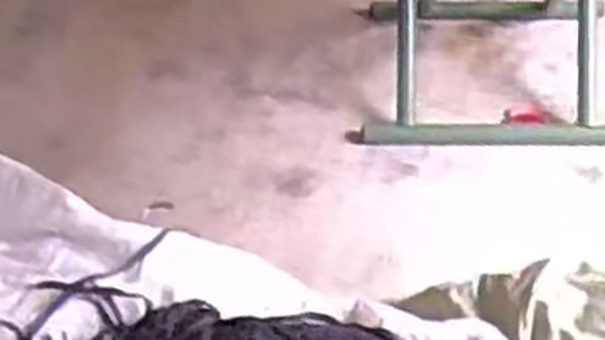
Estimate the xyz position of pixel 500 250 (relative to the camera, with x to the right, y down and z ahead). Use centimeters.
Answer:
(20.4, 8.4, 112.8)

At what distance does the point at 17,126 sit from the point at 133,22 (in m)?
0.255

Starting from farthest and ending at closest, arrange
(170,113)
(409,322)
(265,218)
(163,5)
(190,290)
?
(163,5) → (170,113) → (265,218) → (190,290) → (409,322)

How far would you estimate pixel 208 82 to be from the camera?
4.505 feet

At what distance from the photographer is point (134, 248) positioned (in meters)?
1.105

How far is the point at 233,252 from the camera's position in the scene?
1114 millimetres

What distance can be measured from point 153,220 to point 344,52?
425 mm

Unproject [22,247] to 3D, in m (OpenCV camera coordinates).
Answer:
(-0.289, 0.079, 1.196)

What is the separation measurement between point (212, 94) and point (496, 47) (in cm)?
37.3

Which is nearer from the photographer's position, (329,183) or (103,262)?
(103,262)

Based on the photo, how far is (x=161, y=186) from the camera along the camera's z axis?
125.3cm

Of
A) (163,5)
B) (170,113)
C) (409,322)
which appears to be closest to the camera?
(409,322)

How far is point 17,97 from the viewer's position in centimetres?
144.8

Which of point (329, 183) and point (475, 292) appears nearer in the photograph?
point (475, 292)

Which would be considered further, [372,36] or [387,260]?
[372,36]

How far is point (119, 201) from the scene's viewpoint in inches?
47.81

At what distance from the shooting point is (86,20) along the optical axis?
154.1cm

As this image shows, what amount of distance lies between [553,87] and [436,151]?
6.96 inches

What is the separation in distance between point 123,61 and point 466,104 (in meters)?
0.486

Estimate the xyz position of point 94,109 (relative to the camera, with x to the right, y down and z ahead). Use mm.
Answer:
(-258, -77, 1418)

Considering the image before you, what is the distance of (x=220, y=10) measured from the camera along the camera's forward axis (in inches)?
62.90

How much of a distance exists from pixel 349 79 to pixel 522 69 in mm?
219

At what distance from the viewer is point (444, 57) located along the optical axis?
55.57 inches
